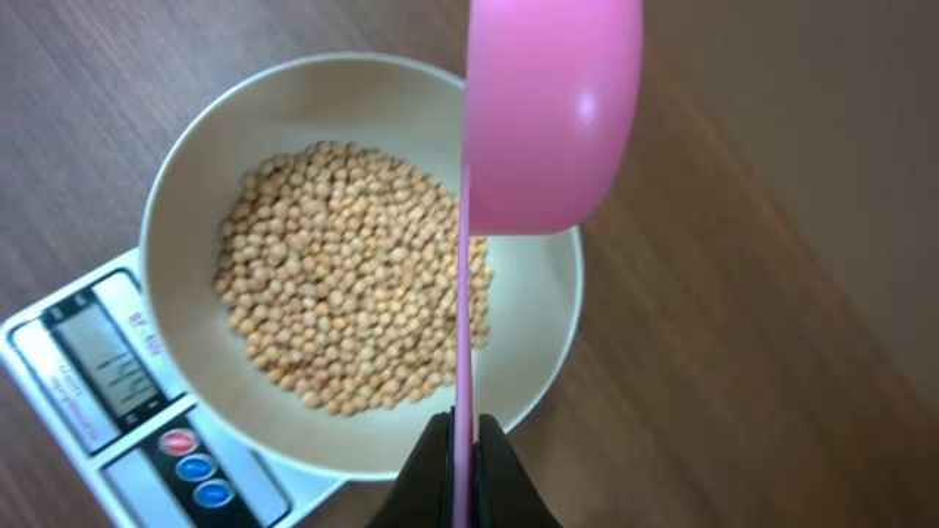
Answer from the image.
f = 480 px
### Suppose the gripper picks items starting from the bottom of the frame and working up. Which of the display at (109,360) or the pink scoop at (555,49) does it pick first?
the display

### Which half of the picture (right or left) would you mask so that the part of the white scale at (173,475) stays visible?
right

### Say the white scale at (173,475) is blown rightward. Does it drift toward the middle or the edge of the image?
the middle

